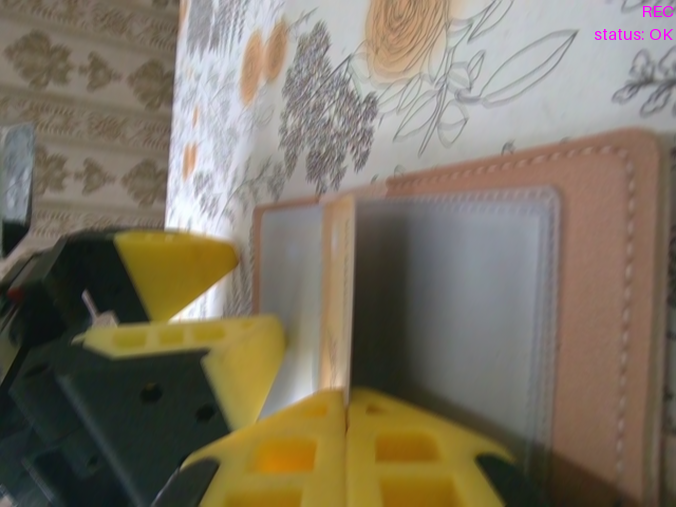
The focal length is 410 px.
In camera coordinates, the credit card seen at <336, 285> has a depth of 0.11 m.
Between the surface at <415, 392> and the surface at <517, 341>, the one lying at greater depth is the surface at <415, 392>.
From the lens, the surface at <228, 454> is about 0.06 m away.
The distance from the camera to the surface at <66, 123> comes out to 0.55 m.
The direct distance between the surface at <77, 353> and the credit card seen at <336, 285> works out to 0.07 m.
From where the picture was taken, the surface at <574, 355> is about 0.06 m away.
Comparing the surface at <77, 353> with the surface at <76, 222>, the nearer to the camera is the surface at <77, 353>.
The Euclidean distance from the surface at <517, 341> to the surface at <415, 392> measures 0.03 m.
